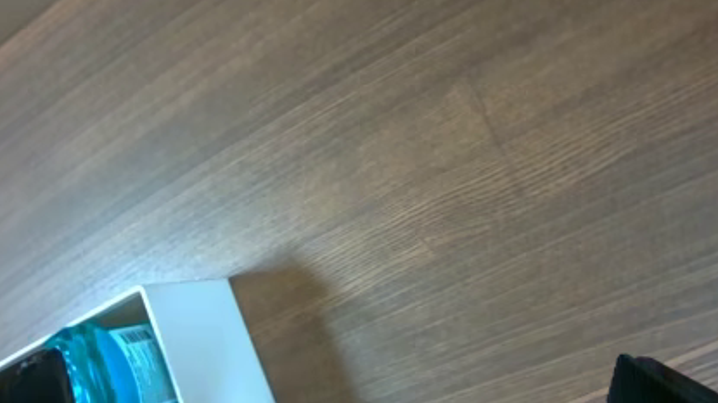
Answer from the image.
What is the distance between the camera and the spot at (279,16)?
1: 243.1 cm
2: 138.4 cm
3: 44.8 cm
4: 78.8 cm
3: 44.8 cm
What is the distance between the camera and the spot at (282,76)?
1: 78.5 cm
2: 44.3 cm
2: 44.3 cm
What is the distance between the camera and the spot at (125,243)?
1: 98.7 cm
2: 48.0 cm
2: 48.0 cm
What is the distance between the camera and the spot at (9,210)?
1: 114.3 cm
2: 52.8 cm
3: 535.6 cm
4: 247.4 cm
2: 52.8 cm
